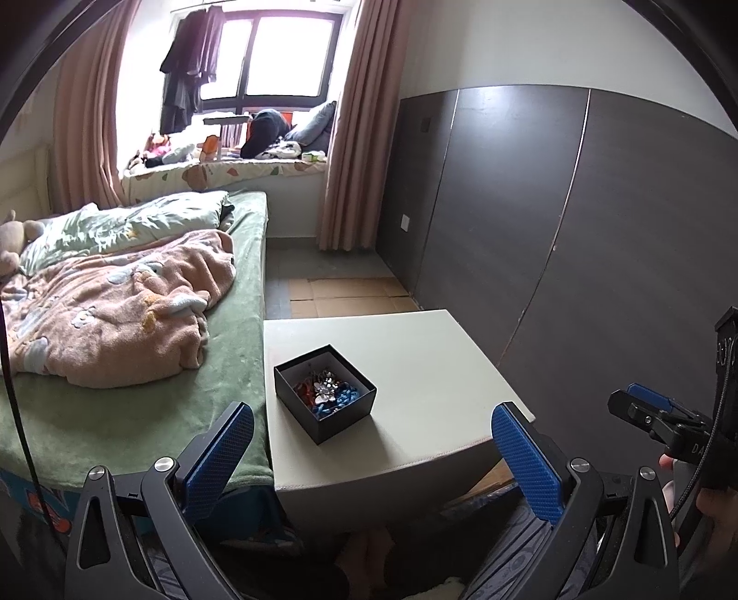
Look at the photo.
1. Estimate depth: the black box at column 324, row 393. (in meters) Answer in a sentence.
The image puts the black box at column 324, row 393 at a depth of 0.399 meters.
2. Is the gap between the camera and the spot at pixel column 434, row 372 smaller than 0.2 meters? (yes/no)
No
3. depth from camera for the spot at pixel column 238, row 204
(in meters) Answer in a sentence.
The estimated depth of the spot at pixel column 238, row 204 from the camera is 1.298 meters.
